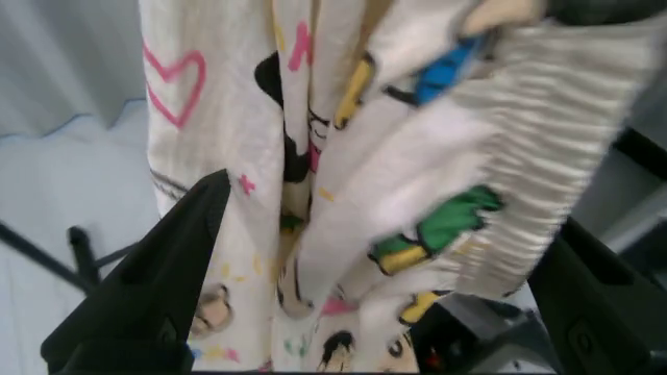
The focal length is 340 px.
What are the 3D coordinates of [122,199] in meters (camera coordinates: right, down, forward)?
(-0.608, 0.029, 0.980)

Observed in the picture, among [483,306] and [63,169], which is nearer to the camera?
[483,306]

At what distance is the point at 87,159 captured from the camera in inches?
41.09

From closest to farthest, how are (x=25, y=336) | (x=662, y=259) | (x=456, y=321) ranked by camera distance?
1. (x=662, y=259)
2. (x=456, y=321)
3. (x=25, y=336)

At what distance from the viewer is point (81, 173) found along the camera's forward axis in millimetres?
1014

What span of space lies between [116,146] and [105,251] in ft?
1.249

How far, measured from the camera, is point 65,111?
1.079 m

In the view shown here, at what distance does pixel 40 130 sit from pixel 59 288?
1.801ft

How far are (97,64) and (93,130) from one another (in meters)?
0.221

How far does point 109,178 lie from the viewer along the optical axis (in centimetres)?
101.7

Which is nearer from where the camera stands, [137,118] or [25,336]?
[25,336]

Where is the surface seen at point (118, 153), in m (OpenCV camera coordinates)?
(-0.680, -0.115, 1.073)

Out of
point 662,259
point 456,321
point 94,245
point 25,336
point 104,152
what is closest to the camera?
point 662,259

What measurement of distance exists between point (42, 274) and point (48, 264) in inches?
10.66

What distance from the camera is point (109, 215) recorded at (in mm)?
946

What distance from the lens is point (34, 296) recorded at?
2.629 ft

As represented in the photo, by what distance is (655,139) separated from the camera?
4.078ft

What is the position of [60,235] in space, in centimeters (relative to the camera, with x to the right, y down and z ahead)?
(-72.3, 12.4, 89.5)

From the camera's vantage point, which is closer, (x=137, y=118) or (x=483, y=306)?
(x=483, y=306)

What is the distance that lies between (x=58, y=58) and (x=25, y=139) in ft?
1.041

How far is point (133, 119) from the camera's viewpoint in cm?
115.8

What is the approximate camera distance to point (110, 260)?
0.861 metres

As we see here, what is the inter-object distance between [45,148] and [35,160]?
50 mm
